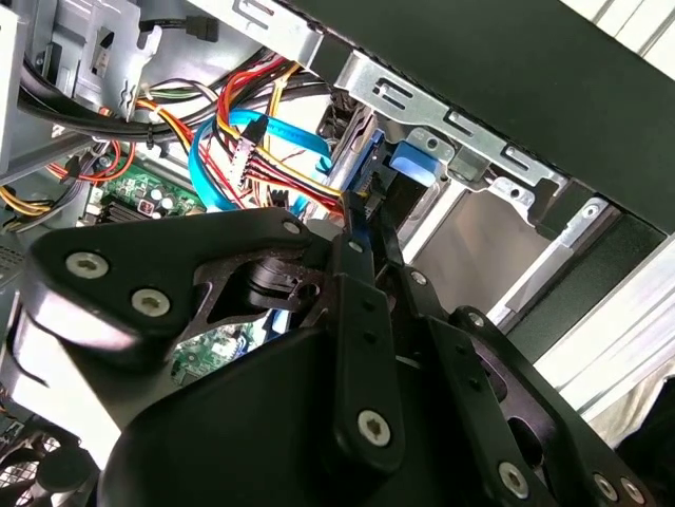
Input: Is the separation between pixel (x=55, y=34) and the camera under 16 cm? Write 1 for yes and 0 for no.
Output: 0
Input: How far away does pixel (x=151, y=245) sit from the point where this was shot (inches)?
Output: Approximately 3.2 in
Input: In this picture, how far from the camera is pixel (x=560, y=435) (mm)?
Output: Approximately 90 mm
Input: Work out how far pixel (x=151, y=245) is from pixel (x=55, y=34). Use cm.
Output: Approximately 28.1 cm
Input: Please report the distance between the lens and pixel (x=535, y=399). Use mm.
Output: Approximately 98 mm
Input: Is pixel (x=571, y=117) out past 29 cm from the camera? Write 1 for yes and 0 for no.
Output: 0
